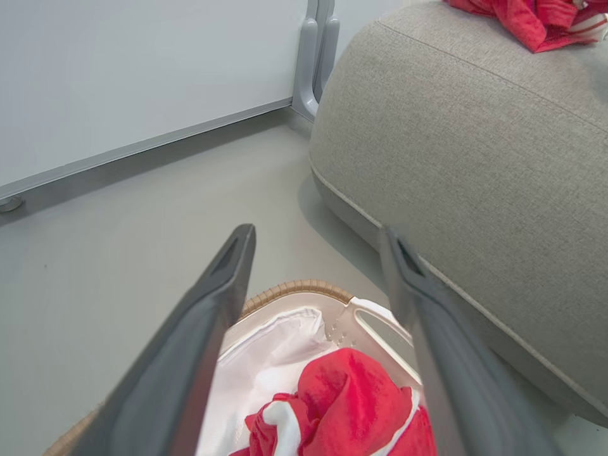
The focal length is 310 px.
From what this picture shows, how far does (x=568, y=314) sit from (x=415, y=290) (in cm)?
31.4

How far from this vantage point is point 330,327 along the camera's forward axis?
32.9 centimetres

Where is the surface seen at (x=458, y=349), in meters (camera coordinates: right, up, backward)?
(0.034, -0.026, -0.067)

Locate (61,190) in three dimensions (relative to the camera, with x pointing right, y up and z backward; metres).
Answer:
(-0.408, 0.063, -0.507)

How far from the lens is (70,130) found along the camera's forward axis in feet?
1.40

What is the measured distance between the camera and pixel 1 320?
366 millimetres

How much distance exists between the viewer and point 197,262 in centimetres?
46.6

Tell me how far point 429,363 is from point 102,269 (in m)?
0.48

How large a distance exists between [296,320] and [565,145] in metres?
0.29

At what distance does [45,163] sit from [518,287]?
62.6 centimetres

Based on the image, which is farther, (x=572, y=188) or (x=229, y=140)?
(x=229, y=140)

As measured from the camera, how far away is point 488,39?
0.30m

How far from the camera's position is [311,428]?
20.4 cm

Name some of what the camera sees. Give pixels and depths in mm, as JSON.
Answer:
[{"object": "pale wall", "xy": [92, 83], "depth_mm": 406}]

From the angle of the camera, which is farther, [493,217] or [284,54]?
[284,54]

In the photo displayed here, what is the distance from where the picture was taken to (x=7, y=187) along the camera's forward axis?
0.41 m

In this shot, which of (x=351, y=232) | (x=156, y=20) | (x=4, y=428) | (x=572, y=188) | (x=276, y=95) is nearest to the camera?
(x=572, y=188)

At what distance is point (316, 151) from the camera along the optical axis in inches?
18.04
